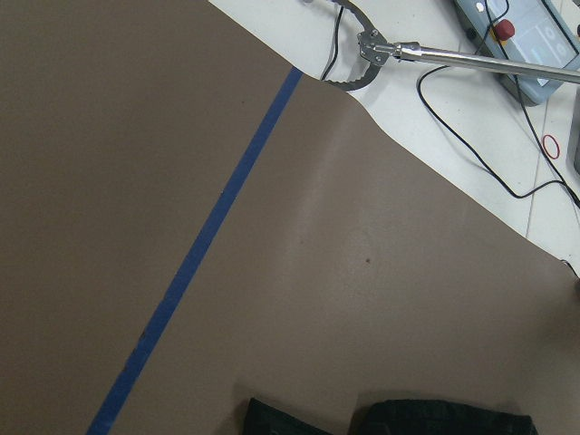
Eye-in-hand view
The spot at pixel (15, 187) and the spot at pixel (463, 300) differ in depth, and the closer of them is the spot at pixel (15, 187).
Of the spot at pixel (302, 80) and the spot at pixel (11, 346), the more remote from the camera is the spot at pixel (302, 80).
Looking at the spot at pixel (130, 371) and the spot at pixel (395, 275), the one further back is the spot at pixel (395, 275).
